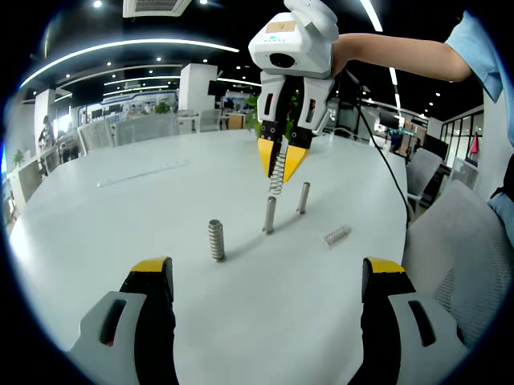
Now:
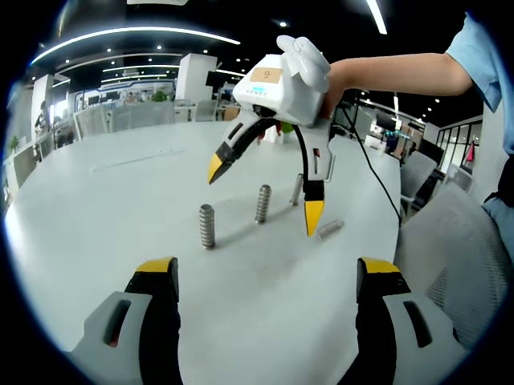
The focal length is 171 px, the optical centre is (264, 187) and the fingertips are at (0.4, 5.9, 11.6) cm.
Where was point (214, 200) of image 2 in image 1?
[222, 214]
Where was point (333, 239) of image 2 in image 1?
[341, 246]
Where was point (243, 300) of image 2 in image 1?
[252, 309]
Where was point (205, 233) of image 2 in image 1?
[214, 247]
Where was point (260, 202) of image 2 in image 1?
[267, 213]
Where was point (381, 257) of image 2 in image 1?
[388, 258]
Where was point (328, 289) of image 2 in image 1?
[335, 294]
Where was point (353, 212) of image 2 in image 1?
[360, 216]
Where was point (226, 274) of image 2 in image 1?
[235, 285]
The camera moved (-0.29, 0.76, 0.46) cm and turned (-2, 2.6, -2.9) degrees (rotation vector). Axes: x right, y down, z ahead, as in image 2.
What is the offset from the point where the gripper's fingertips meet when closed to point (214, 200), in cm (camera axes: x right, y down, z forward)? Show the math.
Match in image 1: (222, 214)
Lens distortion: small
Corrected for the turn = (222, 214) rotated by (2, -2.6, 2.9) degrees = (213, 206)
Parallax in y = 206 - 200 = 6 px, too small to triangulate
Depth by eye ≈ 27.3 cm
Right of the camera ≈ -8.3 cm
Down from the camera ≈ 2.3 cm
Offset = (right, down, depth) - fingertips = (-8.3, 2.3, 27.3) - (0.4, 5.9, 11.6) = (-8.7, -3.6, 15.7) cm
Would the fingertips close on that exact spot? no
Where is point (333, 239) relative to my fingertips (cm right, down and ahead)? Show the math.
Match in image 1: (341, 246)
Lens distortion: too large to triangulate
Depth by eye ≈ 22.9 cm
Right of the camera ≈ 10.3 cm
Down from the camera ≈ 7.8 cm
Offset = (right, down, depth) - fingertips = (10.3, 7.8, 22.9) - (0.4, 5.9, 11.6) = (9.9, 1.9, 11.3) cm
Would the fingertips close on that exact spot? no
